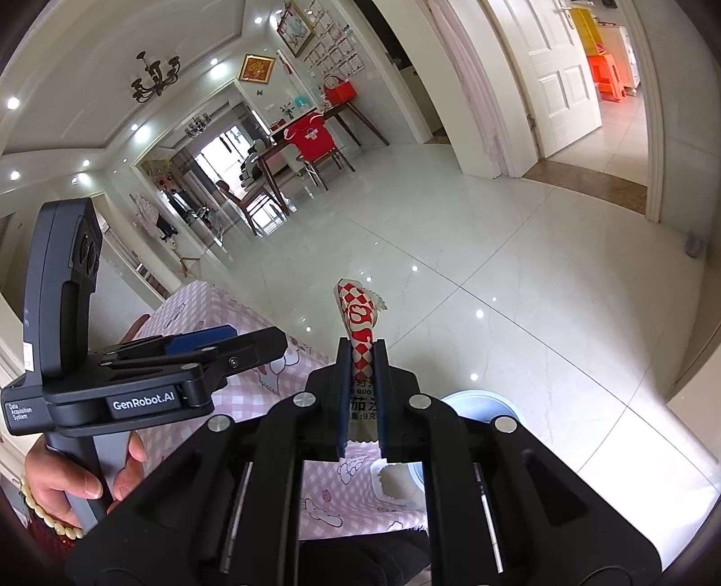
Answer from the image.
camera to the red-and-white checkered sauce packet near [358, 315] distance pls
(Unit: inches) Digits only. 4.8
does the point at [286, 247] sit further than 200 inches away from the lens No
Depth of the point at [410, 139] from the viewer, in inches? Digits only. 99.3
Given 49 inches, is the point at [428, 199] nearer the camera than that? No
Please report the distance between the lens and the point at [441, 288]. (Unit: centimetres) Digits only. 108.8
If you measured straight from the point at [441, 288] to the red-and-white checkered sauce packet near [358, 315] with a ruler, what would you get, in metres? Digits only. 1.019
